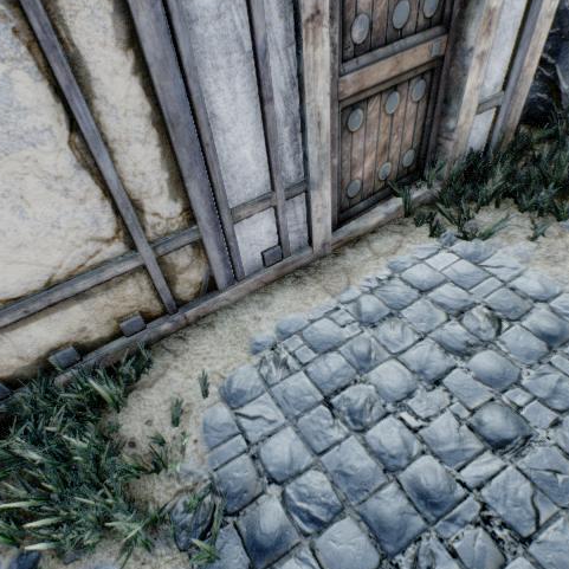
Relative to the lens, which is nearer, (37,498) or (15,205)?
(15,205)

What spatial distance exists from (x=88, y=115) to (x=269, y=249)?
4.60 feet

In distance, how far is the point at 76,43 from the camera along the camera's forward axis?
4.90 ft

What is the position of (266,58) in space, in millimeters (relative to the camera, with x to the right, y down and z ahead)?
(-95, -1130, 1923)

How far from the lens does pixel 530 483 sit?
177cm

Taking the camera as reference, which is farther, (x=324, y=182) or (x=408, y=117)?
(x=408, y=117)

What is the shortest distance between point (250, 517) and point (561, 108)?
4540 mm

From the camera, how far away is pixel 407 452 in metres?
1.91

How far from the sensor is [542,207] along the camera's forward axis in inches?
121

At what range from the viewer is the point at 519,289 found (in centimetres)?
261

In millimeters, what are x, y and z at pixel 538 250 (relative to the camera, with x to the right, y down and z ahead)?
(1832, -244, 2852)

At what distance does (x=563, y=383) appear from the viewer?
2.11 meters

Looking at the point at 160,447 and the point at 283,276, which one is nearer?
the point at 160,447

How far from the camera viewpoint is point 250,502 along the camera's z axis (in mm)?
1801

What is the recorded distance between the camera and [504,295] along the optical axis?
8.47 ft

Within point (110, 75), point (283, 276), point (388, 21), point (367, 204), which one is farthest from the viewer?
point (367, 204)

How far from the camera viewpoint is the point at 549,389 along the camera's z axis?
209cm

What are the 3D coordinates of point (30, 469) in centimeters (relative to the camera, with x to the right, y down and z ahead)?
(-133, 97, 189)

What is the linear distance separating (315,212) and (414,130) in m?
1.11

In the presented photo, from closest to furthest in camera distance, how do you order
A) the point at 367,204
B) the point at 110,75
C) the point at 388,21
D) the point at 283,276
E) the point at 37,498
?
1. the point at 110,75
2. the point at 37,498
3. the point at 388,21
4. the point at 283,276
5. the point at 367,204

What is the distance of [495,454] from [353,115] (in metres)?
2.12

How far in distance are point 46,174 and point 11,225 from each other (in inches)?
11.8

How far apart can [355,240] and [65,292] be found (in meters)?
2.13
